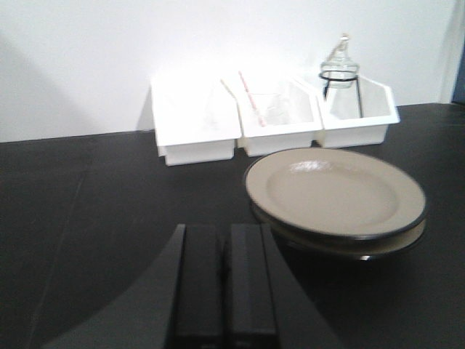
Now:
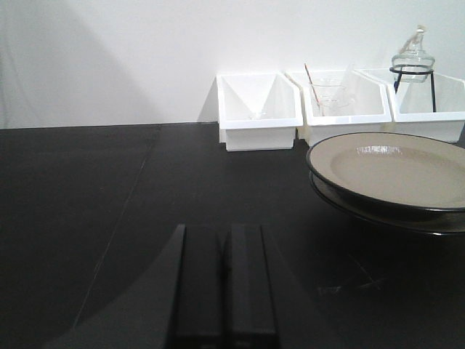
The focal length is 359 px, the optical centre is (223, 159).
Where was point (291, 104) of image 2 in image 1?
[229, 115]
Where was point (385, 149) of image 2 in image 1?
[316, 164]
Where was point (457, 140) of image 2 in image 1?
[381, 141]
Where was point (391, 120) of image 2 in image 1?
[321, 128]
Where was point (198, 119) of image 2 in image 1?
[136, 127]
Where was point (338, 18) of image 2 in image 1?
[270, 24]
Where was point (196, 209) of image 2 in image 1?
[138, 239]
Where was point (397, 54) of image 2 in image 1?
[325, 61]
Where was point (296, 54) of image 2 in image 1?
[231, 60]
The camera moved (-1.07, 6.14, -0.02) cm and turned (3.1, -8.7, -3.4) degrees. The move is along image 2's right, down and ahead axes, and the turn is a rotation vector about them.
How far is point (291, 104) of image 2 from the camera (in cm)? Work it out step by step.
Match in image 1: (229, 115)
Lens distortion: small
Corrected for the turn = (229, 115) rotated by (-3.1, 8.7, 3.4) degrees = (286, 136)
Parallax in y = 136 - 104 = 32 px
Pixels from centre = 136 - 159 = -23 px
Depth = (focal length * move down - pixels from centre * move ahead) / parallax = (359 * 6.14 - (-23) * (-0.02)) / 32 = (2204.26 - 0.46) / 32 = 2203.8 / 32 = 68.9 cm
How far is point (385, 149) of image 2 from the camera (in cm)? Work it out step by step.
Match in image 1: (316, 164)
Lens distortion: small
Corrected for the turn = (316, 164) rotated by (-3.1, 8.7, 3.4) degrees = (376, 192)
Parallax in y = 192 - 149 = 43 px
Pixels from centre = 192 - 159 = 33 px
Depth = (focal length * move down - pixels from centre * move ahead) / parallax = (359 * 6.14 - 33 * (-0.02)) / 43 = (2204.26 - (-0.66)) / 43 = 2204.92 / 43 = 51.3 cm
